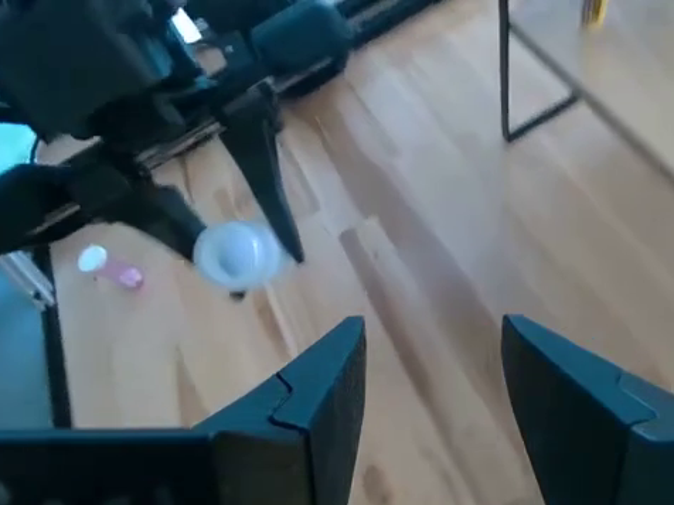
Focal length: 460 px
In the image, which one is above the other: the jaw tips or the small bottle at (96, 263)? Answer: the small bottle at (96, 263)
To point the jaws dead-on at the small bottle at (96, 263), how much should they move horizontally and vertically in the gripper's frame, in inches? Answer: 11.9 left and 4.2 down
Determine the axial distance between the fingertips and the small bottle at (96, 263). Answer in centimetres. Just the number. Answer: 31.2
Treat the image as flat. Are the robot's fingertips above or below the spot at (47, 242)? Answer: below
